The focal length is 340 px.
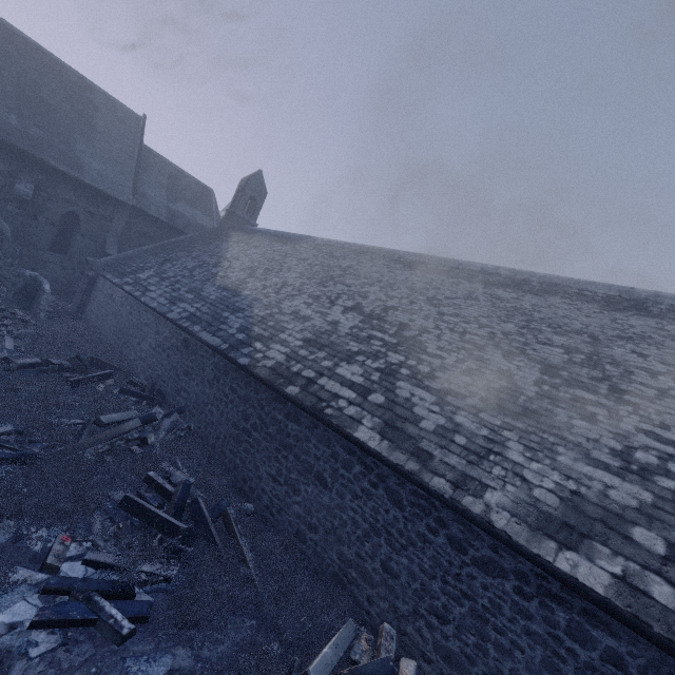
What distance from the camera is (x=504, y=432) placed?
6105 millimetres

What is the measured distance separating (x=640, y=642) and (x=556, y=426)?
9.79 feet

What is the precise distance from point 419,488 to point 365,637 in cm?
228

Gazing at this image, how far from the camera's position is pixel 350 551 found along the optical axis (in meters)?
6.09

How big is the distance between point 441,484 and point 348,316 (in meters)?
6.05

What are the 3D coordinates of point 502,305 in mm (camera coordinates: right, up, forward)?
(5024, 979, 10273)

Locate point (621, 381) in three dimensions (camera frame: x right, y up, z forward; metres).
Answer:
(5.84, -0.90, 6.93)

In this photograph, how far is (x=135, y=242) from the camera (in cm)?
2195

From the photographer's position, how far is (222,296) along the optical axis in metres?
13.0

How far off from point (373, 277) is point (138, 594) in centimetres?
1102

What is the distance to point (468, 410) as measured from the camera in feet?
21.8

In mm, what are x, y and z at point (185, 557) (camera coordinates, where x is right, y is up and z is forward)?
(-2404, -3469, 5324)

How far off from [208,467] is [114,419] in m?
2.64

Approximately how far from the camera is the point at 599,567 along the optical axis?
13.7ft

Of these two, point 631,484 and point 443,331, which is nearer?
point 631,484

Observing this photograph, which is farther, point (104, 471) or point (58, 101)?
point (58, 101)

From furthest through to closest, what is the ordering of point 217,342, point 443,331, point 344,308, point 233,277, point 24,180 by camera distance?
point 24,180, point 233,277, point 344,308, point 217,342, point 443,331

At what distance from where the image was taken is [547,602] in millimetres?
4344

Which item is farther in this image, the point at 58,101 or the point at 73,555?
the point at 58,101

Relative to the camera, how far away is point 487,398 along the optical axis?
691cm

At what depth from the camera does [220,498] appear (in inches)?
266

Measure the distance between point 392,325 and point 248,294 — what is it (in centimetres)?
599

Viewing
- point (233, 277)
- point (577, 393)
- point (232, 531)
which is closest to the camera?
point (232, 531)
